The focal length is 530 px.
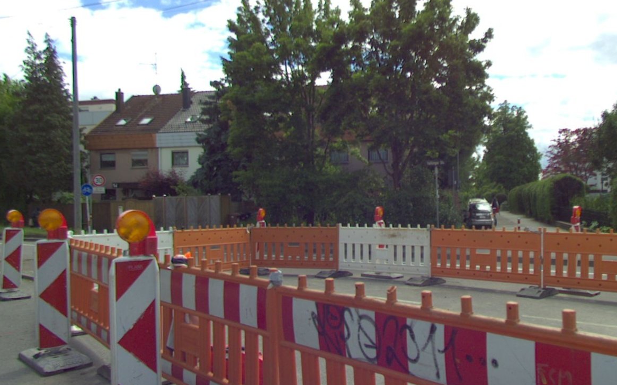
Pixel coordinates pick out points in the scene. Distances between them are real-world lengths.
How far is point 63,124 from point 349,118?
2824 cm

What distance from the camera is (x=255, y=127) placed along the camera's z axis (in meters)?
22.1

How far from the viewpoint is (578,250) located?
8277mm

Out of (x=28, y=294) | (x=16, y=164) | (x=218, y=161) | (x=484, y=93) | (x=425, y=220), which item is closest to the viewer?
(x=28, y=294)

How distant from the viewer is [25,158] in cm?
3842

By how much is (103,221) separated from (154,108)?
629 inches

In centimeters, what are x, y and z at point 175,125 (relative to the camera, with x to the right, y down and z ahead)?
(-1023, -509, 4197)

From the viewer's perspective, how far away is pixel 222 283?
452 inches

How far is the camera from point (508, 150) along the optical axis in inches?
2636

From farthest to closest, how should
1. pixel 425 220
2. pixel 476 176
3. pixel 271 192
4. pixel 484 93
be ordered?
1. pixel 476 176
2. pixel 271 192
3. pixel 484 93
4. pixel 425 220

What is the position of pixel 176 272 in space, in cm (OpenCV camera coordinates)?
(-256, 152, 1048)

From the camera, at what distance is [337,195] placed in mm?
21273

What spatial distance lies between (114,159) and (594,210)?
33.4m

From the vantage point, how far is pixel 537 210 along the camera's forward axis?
34.6 meters

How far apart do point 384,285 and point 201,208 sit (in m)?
16.5

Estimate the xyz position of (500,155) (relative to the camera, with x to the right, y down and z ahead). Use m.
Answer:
(24.79, -4.60, 66.47)

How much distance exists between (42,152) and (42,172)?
145cm

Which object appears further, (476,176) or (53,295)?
(476,176)

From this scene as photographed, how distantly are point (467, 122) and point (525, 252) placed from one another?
39.3 ft

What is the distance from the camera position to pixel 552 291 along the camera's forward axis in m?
8.46

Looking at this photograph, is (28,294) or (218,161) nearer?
(28,294)

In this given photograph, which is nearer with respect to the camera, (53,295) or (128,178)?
(53,295)

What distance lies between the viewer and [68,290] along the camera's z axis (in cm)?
1038
